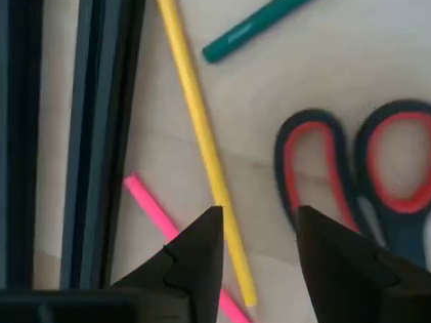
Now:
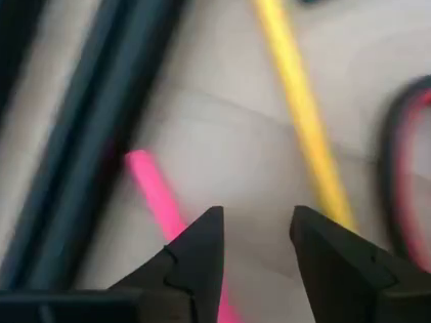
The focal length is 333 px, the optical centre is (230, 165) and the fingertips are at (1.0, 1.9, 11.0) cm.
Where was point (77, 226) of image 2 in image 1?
[100, 230]
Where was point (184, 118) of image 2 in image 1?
[150, 151]
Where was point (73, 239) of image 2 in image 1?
[99, 238]
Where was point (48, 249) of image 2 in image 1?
[86, 247]
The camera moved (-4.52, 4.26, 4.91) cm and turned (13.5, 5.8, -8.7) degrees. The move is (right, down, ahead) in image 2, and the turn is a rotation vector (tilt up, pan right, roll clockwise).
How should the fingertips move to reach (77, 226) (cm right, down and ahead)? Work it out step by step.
In image 1: (100, 230)
Lens distortion: small
Corrected for the turn = (100, 230) rotated by (-13.5, -5.8, 8.7) degrees = (32, 296)
Shift in y = 296 − 226 = 70 px
Pixels from centre = 296 − 165 = 131 px
Depth = (focal length × move down − pixels from centre × move ahead) / shift = (333 × 4.26 − 131 × 4.91) / 70 = (1418.58 − 643.21) / 70 = 775.37 / 70 = 11.1 cm
Right of the camera = (x − centre x) × depth / focal length = (77 − 230) × 11.1 / 333 = -5.1 cm
Down from the camera = (y − centre y) × depth / focal length = (226 − 165) × 11.1 / 333 = 2.0 cm
From the fingertips = (right, down, depth) − fingertips = (-5.1, 2.0, 11.1) − (1.0, 1.9, 11.0) = (-6.1, 0.1, 0.1) cm
If I closed now, would that point be between the fingertips? no
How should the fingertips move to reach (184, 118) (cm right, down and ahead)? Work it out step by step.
In image 1: (150, 151)
Lens distortion: small
Corrected for the turn = (150, 151) rotated by (-13.5, -5.8, 8.7) degrees = (109, 216)
Shift in y = 216 − 118 = 98 px
Pixels from centre = 216 − 165 = 51 px
Depth = (focal length × move down − pixels from centre × move ahead) / shift = (333 × 4.26 − 51 × 4.91) / 98 = (1418.58 − 250.41) / 98 = 1168.17 / 98 = 11.9 cm
Right of the camera = (x − centre x) × depth / focal length = (184 − 230) × 11.9 / 333 = -1.6 cm
Down from the camera = (y − centre y) × depth / focal length = (118 − 165) × 11.9 / 333 = -1.7 cm
From the fingertips = (right, down, depth) − fingertips = (-1.6, -1.7, 11.9) − (1.0, 1.9, 11.0) = (-2.6, -3.6, 0.9) cm
If I closed now, would that point be between the fingertips? no
